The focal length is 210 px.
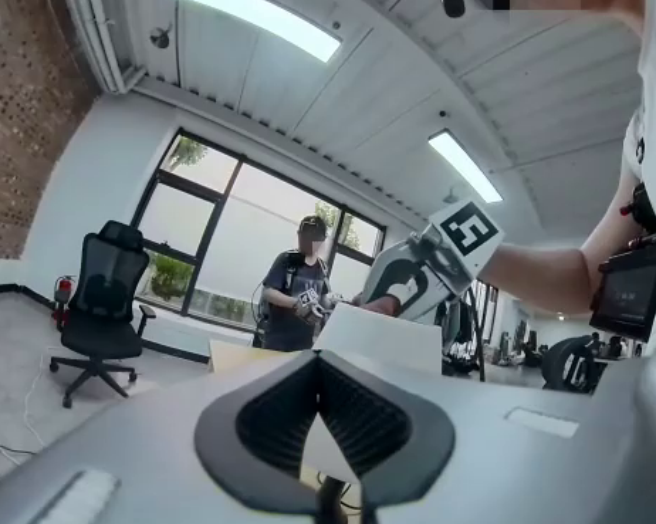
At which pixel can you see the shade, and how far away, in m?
(378, 335), 0.228 m

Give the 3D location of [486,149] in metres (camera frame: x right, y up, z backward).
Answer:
(1.658, 1.121, -1.768)

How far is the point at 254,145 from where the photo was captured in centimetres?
238.3

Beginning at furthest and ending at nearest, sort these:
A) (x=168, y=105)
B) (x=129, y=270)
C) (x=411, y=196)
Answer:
(x=411, y=196)
(x=168, y=105)
(x=129, y=270)

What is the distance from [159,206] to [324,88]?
7.435ft

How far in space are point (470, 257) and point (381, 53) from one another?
6.100 feet

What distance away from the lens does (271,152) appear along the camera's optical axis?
2.493m

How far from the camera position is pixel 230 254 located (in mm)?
2515

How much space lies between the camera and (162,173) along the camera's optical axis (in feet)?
6.685

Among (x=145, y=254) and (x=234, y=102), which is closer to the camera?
(x=145, y=254)

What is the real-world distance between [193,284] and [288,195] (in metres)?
1.740

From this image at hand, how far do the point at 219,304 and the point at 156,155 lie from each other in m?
1.964

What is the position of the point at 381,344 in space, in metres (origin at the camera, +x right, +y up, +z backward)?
(0.058, -0.089, -0.223)

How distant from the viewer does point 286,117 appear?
2114 mm

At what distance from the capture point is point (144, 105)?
5.436ft

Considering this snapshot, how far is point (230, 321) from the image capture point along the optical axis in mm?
2507

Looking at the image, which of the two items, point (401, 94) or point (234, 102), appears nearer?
point (401, 94)

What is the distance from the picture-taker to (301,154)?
2.569m
